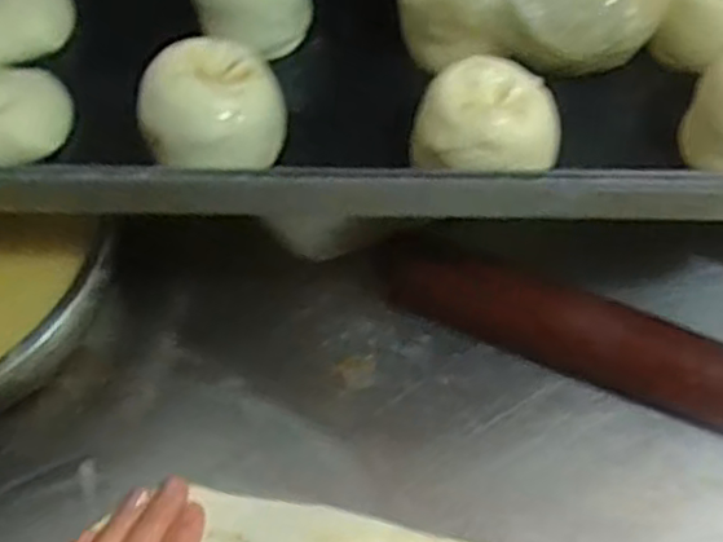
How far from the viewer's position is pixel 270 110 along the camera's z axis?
15.91 inches

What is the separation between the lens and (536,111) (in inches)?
14.64

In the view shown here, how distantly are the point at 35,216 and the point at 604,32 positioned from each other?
0.930 ft

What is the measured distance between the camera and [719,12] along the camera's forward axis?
15.47 inches

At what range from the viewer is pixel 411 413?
464mm

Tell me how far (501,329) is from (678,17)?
186 mm

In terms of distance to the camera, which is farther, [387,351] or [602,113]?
[387,351]

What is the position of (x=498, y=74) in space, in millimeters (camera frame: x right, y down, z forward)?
(62, -88, 376)

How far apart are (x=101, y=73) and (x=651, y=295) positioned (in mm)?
402

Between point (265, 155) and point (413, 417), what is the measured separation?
0.163 meters

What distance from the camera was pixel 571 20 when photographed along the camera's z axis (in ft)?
1.204

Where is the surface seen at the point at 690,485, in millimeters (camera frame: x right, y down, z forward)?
(164, 107, 405)

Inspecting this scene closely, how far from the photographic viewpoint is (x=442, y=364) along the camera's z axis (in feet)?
1.552

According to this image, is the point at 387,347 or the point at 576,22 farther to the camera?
the point at 387,347

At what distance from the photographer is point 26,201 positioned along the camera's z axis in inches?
16.35

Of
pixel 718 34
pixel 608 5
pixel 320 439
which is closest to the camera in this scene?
pixel 608 5

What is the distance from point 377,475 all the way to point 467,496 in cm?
5.0

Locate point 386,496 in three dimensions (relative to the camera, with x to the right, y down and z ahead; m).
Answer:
(0.014, 0.119, 0.444)

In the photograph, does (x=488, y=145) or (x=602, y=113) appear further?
(x=602, y=113)

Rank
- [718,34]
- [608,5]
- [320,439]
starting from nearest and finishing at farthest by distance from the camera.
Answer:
[608,5], [718,34], [320,439]

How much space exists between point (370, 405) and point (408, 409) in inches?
0.83

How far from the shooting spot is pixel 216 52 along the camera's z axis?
39.6cm

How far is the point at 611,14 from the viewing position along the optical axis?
366mm
